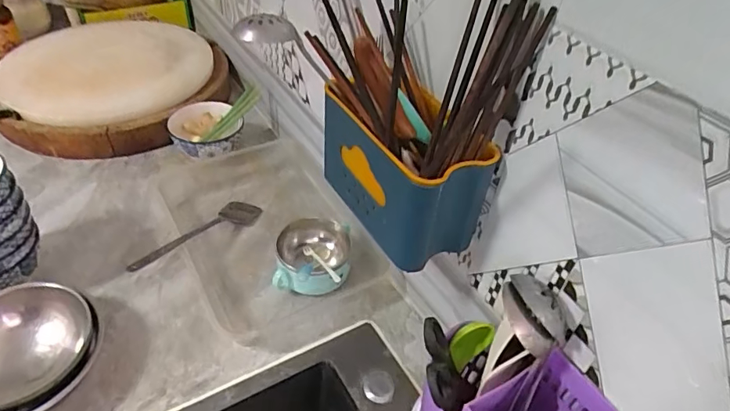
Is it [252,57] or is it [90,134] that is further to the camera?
[252,57]

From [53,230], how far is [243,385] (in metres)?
0.46

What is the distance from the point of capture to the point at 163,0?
52.35 inches

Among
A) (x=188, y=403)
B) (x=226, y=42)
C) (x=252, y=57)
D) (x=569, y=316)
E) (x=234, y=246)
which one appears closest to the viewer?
(x=569, y=316)

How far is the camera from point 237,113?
0.97 metres

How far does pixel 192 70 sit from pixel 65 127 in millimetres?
316

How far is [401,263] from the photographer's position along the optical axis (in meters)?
0.51

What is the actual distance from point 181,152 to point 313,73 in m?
0.33

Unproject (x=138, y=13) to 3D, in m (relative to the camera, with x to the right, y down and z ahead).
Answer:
(-0.583, -0.495, 1.257)

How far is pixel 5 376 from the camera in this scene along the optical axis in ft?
1.87

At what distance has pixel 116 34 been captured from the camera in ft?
4.10

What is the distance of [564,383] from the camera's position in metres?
0.47

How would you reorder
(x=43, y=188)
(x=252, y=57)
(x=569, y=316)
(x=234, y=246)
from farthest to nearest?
(x=252, y=57) → (x=43, y=188) → (x=234, y=246) → (x=569, y=316)

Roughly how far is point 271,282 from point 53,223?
420 millimetres

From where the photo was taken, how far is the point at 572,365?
460mm

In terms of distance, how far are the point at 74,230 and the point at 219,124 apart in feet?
1.02

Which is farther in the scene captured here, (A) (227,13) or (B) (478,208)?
(A) (227,13)

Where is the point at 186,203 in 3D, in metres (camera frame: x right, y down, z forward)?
(-0.310, -0.003, 0.851)

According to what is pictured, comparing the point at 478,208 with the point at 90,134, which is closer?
the point at 478,208

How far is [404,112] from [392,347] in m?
0.36

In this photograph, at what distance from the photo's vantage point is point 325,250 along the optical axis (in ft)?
2.51

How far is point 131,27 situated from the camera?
1243 millimetres

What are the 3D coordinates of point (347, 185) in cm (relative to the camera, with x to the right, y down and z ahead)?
(-1.9, -2.2, 54.7)
